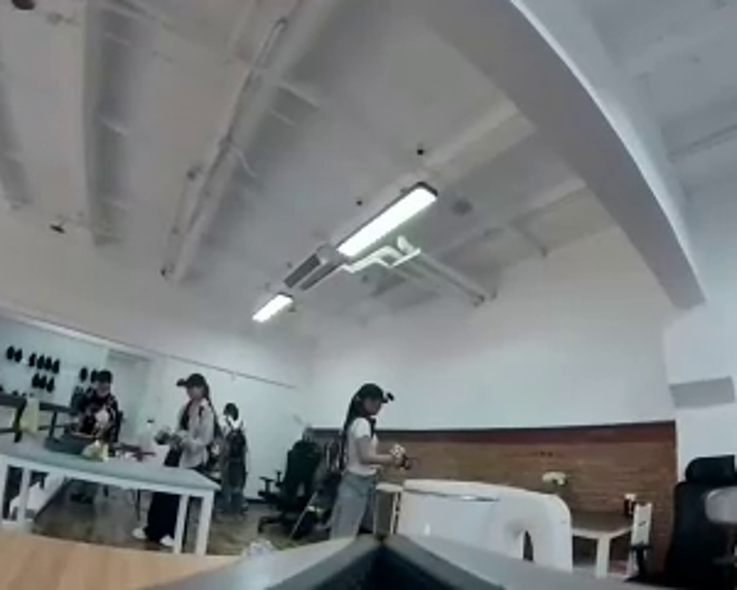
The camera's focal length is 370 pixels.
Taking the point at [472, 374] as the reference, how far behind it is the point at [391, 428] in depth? 0.68 m
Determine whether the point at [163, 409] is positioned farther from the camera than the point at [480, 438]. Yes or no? yes
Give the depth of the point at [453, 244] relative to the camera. 4.01 m
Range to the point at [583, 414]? 2.78 m
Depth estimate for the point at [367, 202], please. 3.90 m
